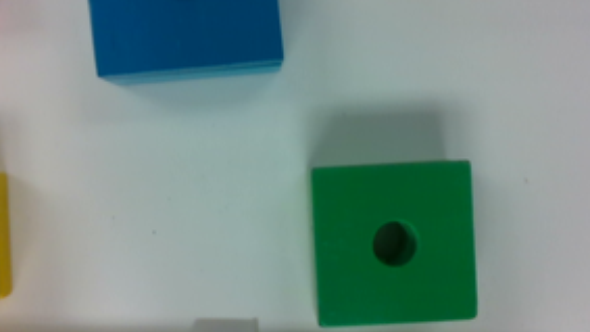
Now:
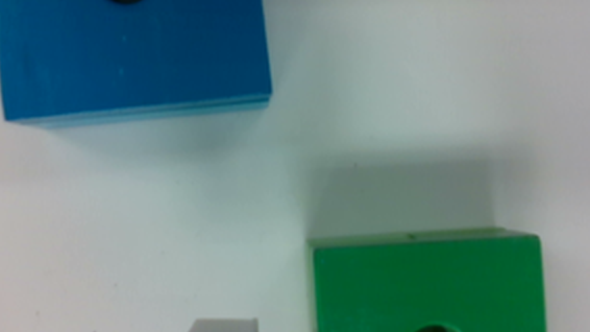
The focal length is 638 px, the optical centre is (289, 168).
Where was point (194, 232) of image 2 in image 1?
[226, 162]
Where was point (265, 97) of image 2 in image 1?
[278, 62]
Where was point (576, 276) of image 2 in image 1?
[505, 197]
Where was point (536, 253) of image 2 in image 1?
[467, 173]
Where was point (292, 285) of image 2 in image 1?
[297, 200]
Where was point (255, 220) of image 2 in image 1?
[270, 153]
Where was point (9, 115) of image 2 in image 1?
[101, 72]
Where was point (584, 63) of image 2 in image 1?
[515, 40]
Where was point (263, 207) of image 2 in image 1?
[276, 144]
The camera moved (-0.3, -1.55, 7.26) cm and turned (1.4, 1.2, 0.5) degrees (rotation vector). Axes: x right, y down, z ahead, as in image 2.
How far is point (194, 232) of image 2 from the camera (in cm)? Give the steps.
Same point in image 1: (226, 162)
Lens distortion: small
Corrected for the turn = (226, 162) rotated by (-1.4, -1.2, -0.5) degrees = (212, 178)
Disparity in y = 178 − 232 = -54 px
Pixels from centre = 178 − 168 = 10 px
Depth = (focal length × move down − pixels from centre × move ahead) ÷ disparity = (638 × (-1.55) − 10 × 7.26) ÷ (-54) = (-988.9 − 72.6) ÷ (-54) = -1061.5 ÷ (-54) = 19.7 cm
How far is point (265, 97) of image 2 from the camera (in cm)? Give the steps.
Same point in image 1: (278, 62)
Lens distortion: small
Corrected for the turn = (278, 62) rotated by (-1.4, -1.2, -0.5) degrees = (264, 78)
Disparity in y = 78 − 97 = -19 px
Pixels from centre = 78 − 168 = -90 px
Depth = (focal length × move down − pixels from centre × move ahead) ÷ disparity = (638 × (-1.55) − (-90) × 7.26) ÷ (-19) = (-988.9 − (-653.4)) ÷ (-19) = -335.5 ÷ (-19) = 17.7 cm
